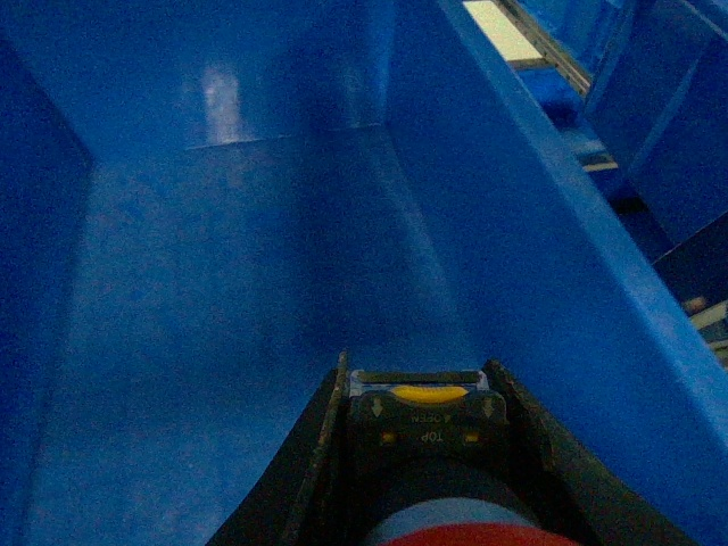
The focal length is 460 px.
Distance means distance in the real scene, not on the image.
From the spot at column 276, row 172 to the spot at column 607, row 319 it is 14.0 inches.
The spot at column 309, row 519 and the spot at column 187, row 274 sit about 14.2 inches from each other.
In camera coordinates, the spot at column 309, row 519 has a depth of 2.5 inches.
The spot at column 708, row 265 appears at a camera distance of 9.2 inches.
Looking through the camera, the spot at column 607, row 319 is about 7.4 inches away.
